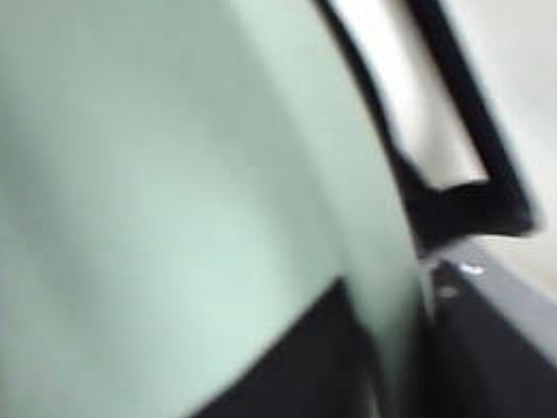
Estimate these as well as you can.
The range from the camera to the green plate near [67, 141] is 7.1 in.
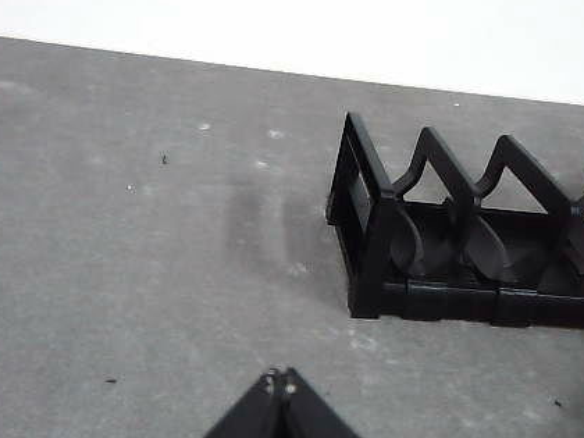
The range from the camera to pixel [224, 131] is 22.0 in.
